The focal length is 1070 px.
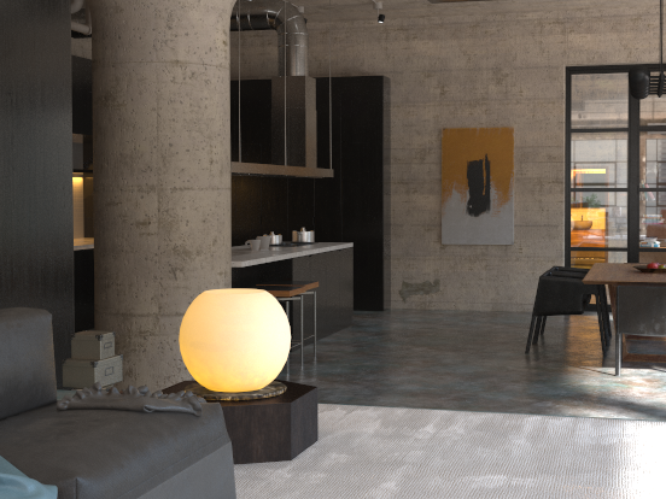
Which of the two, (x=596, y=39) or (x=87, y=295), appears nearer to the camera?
(x=87, y=295)

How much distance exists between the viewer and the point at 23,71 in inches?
236

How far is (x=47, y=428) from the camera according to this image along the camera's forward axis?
3.06 metres

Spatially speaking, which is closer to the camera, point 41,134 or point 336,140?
point 41,134

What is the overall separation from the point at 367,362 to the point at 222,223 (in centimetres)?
209

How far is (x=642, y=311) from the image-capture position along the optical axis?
347 inches

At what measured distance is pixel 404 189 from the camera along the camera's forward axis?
45.9 feet

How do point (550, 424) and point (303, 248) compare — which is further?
point (303, 248)

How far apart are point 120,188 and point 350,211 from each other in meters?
5.96

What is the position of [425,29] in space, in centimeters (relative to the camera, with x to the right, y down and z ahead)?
(120, -285, 1379)

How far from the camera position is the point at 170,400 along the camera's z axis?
11.2 feet

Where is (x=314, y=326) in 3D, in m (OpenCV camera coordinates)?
(-0.17, 0.71, 9.94)

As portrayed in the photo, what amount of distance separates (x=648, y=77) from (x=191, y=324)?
6302mm

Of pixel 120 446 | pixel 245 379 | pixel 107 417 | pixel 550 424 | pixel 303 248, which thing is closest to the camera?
pixel 120 446

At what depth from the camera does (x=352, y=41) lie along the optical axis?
14076 mm

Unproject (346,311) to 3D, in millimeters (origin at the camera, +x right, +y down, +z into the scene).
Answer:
(157, 697, 12041)

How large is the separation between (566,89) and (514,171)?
124 cm

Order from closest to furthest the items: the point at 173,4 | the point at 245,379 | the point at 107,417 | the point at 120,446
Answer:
the point at 120,446
the point at 107,417
the point at 245,379
the point at 173,4

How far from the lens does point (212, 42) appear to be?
26.9ft

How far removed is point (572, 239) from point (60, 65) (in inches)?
342

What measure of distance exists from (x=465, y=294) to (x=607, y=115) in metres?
2.91

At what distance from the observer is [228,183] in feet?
27.9

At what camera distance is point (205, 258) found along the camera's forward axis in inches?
324
